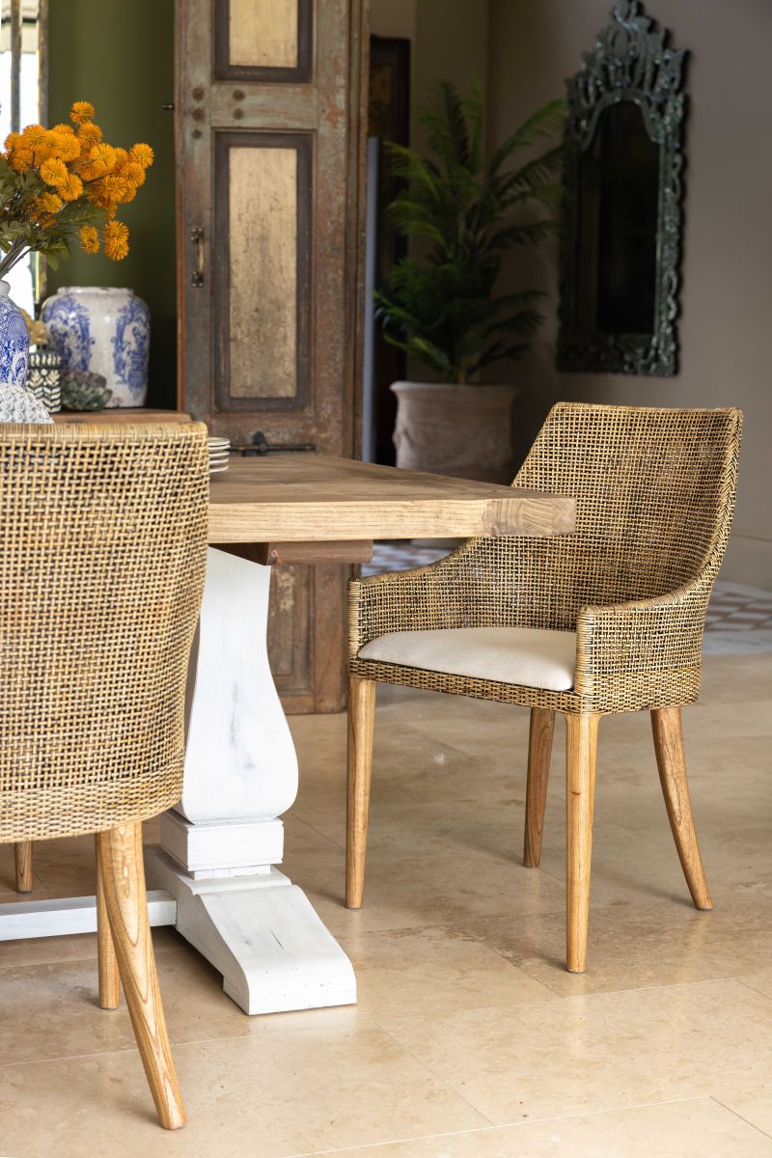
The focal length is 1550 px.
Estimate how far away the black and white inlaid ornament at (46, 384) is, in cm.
346.5
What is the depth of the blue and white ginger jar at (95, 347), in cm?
402.3
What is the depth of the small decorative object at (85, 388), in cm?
387.1
